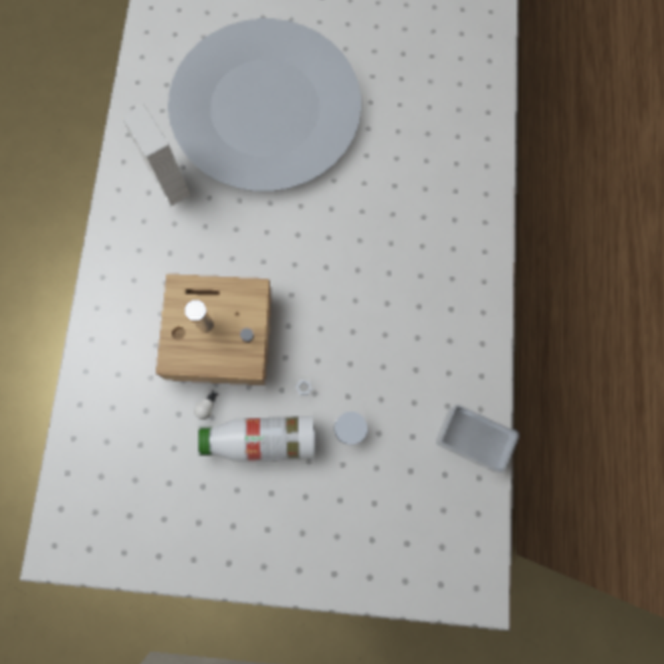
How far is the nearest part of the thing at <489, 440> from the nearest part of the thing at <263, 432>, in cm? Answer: 13.4
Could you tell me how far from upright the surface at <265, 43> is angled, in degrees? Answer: 75
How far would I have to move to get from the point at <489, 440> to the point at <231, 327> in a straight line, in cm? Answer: 30.6
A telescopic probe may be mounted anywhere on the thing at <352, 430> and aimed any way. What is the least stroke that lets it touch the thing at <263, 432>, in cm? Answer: 2.4
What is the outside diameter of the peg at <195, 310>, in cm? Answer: 1.8
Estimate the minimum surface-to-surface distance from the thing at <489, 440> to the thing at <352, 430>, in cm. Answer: 7.8
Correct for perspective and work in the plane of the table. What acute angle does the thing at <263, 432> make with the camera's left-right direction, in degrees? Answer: 3
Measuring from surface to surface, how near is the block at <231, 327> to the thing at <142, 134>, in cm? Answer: 10.0
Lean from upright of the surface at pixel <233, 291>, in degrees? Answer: 90
